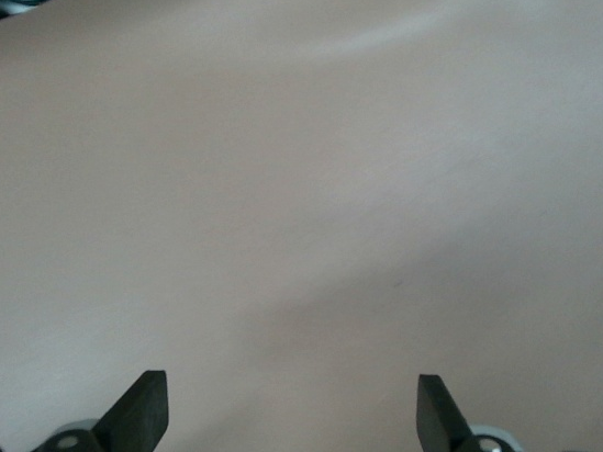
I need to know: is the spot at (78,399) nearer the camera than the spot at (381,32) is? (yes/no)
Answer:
yes
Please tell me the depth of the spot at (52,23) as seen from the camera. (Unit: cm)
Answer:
33.0
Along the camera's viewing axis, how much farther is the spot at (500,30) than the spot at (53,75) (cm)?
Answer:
5.6
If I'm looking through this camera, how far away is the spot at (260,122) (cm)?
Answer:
33.7
